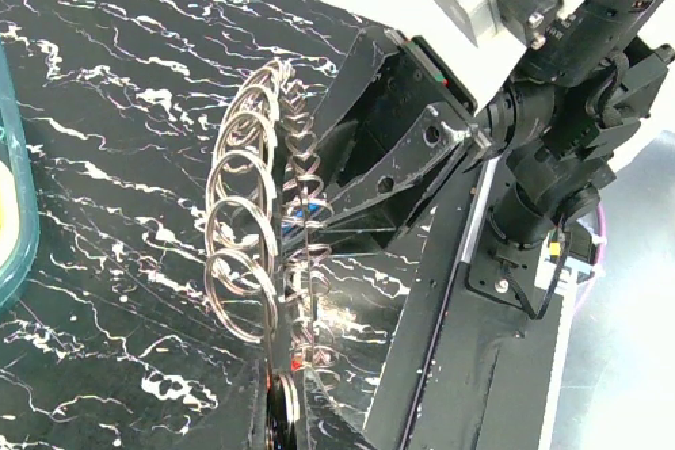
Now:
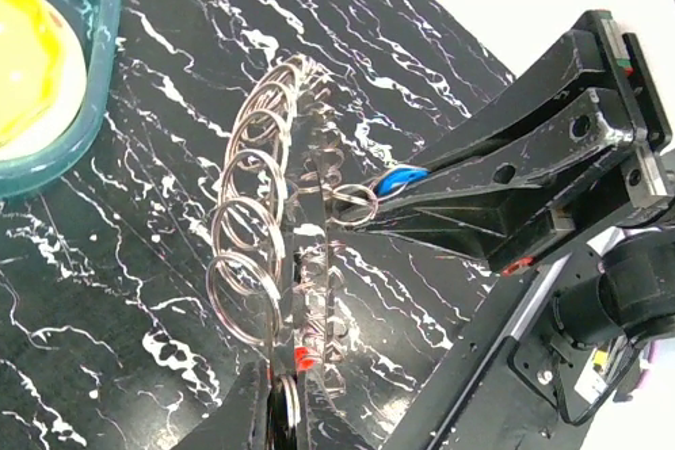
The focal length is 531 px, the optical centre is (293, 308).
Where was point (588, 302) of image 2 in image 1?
[516, 207]
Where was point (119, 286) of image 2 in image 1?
[108, 349]
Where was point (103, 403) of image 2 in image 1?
[127, 447]
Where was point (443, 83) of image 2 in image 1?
[329, 63]
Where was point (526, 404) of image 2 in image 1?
[494, 316]
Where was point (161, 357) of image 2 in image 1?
[161, 392]
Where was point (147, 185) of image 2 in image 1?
[101, 258]
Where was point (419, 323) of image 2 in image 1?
[373, 282]
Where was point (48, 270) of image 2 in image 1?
[46, 358]
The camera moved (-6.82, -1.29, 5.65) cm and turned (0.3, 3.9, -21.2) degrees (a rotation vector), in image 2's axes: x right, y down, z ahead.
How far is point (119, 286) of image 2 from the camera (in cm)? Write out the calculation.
Same point in image 1: (108, 349)
Lens distortion: small
With the camera's turn undone = (108, 349) rotated by (-0.3, -3.9, 21.2) degrees = (64, 275)
Shift in x = 64 - 119 = -55 px
Pixels from centre = 64 - 293 = -229 px
Depth = (focal length * move right - pixels from centre * move ahead) / shift = (531 * (-6.82) - (-229) * 5.65) / (-55) = (-3621.42 - (-1293.85)) / (-55) = -2327.57 / (-55) = 42.3 cm
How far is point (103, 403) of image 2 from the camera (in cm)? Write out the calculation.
Same point in image 1: (127, 447)
Lens distortion: small
With the camera's turn undone = (127, 447) rotated by (-0.3, -3.9, 21.2) degrees = (46, 376)
Shift in x = 46 - 103 = -57 px
Pixels from centre = 46 - 293 = -247 px
Depth = (focal length * move right - pixels from centre * move ahead) / shift = (531 * (-6.82) - (-247) * 5.65) / (-57) = (-3621.42 - (-1395.55)) / (-57) = -2225.87 / (-57) = 39.1 cm
